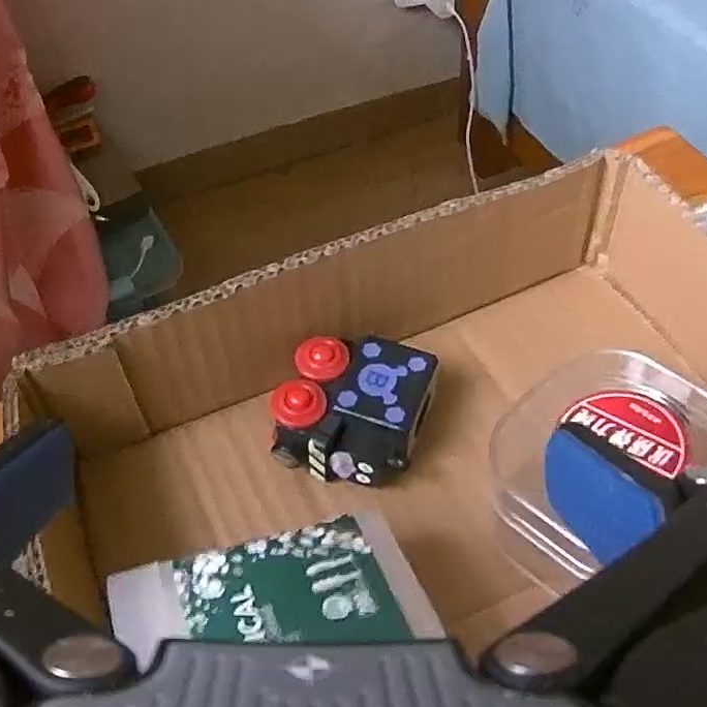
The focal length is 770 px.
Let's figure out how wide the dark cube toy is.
5.0 cm.
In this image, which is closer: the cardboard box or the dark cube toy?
The dark cube toy.
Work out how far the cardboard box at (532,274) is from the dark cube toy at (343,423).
11.6 cm.
